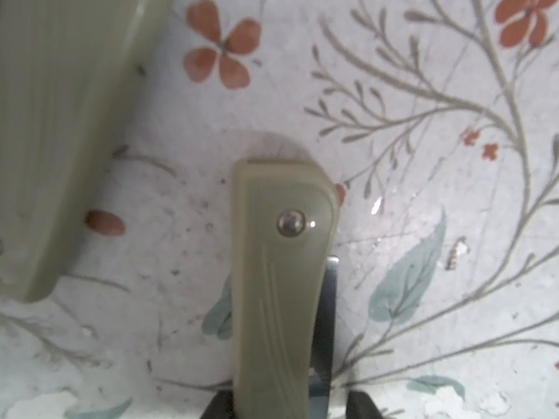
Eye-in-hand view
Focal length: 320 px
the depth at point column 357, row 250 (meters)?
0.075 m
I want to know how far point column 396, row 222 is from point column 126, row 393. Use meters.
0.082 m
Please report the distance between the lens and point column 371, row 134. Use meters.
0.066 m
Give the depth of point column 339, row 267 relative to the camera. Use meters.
0.077 m
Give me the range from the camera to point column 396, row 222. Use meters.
0.073 m
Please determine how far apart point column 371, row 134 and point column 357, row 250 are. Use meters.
0.025 m
